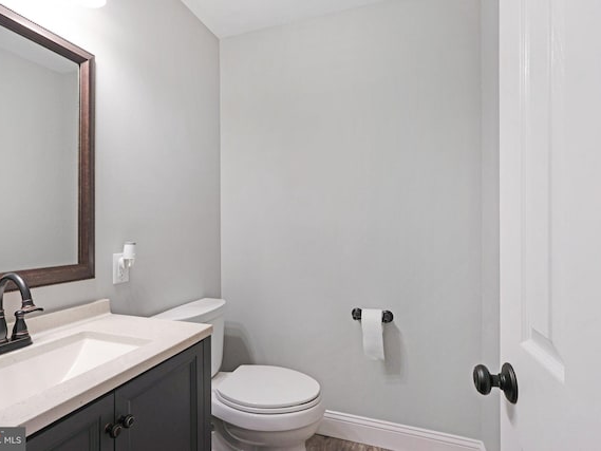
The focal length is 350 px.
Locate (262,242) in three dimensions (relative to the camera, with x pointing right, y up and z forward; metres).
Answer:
(-0.24, -0.10, 2.17)

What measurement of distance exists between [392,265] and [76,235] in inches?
58.8

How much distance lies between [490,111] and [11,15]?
1836 millimetres

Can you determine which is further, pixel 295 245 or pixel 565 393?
pixel 295 245

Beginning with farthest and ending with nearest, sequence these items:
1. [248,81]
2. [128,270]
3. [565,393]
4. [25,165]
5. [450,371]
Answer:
[248,81] → [450,371] → [128,270] → [25,165] → [565,393]

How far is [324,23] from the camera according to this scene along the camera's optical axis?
80.9 inches

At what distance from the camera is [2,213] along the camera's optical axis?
3.58ft

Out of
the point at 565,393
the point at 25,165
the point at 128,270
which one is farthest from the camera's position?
the point at 128,270

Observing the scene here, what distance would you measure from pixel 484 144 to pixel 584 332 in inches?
59.9

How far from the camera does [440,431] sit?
185 cm

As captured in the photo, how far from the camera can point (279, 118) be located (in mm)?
2136

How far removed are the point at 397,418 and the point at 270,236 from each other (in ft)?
4.03

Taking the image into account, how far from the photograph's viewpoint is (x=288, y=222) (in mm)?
2118

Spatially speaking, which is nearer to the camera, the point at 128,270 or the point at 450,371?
the point at 128,270

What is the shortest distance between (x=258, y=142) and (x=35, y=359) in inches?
62.2

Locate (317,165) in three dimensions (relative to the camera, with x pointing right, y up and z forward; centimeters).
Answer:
(10, 35, 207)

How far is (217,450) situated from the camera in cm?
181

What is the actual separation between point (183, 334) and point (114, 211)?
25.8 inches

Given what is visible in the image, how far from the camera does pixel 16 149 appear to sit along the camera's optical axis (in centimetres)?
113

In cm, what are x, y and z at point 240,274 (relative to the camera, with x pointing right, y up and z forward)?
(-38, -31, 222)

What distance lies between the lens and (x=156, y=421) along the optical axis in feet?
3.20

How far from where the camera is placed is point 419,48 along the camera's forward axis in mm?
1876

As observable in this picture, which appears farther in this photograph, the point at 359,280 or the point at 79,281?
the point at 359,280
